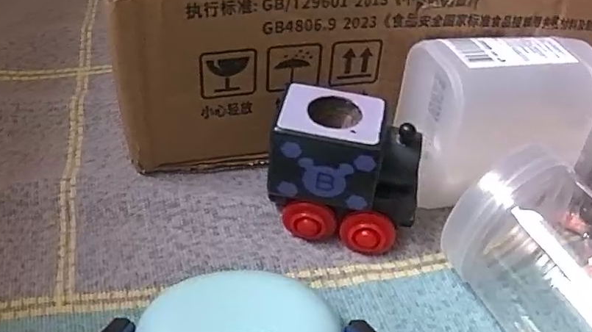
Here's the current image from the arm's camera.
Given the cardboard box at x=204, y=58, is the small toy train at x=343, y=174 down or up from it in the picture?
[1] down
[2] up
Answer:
1
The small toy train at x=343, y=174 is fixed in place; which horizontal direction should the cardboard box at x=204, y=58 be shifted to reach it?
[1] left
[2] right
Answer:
2
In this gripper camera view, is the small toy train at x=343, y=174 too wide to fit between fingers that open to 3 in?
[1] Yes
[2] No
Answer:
2
